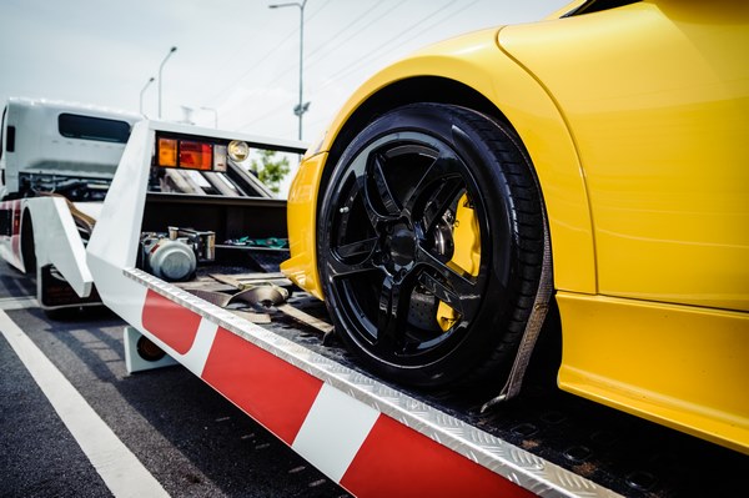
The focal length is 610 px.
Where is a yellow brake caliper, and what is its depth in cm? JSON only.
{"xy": [462, 255], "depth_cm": 136.4}
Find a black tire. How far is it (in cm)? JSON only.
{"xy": [422, 251], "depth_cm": 134.4}
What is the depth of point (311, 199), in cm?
175.7
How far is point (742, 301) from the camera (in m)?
0.930
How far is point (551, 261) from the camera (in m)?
1.168
